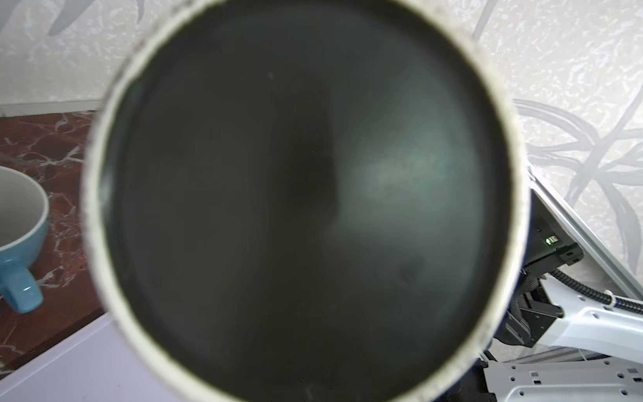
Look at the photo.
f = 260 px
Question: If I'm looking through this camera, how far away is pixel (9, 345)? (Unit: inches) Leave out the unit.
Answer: 9.7

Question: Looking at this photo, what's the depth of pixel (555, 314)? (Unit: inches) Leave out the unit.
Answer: 11.1

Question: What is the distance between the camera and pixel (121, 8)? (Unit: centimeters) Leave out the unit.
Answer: 39.1

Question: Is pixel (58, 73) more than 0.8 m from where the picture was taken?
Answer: No

